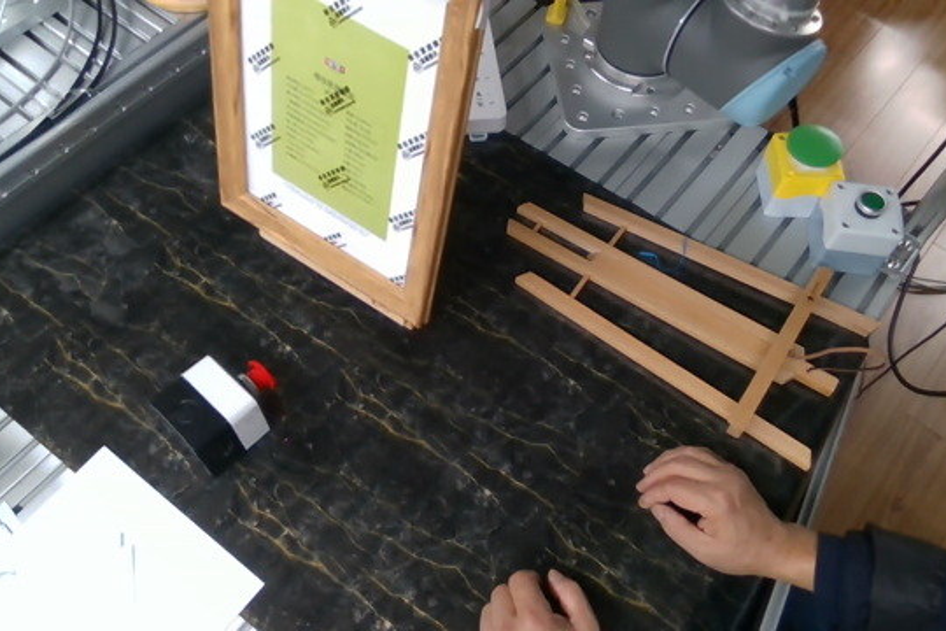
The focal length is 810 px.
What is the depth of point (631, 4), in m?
0.91
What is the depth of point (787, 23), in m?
0.83
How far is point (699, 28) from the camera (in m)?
0.89
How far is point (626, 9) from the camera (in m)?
0.93
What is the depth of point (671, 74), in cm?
93.8
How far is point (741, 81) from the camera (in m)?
0.87
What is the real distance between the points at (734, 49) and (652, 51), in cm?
10.6
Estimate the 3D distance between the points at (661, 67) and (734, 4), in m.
0.12
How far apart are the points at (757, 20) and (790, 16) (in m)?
0.03
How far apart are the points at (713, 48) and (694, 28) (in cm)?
3.3
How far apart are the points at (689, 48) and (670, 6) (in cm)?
5.2
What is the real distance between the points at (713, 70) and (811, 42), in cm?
10.1
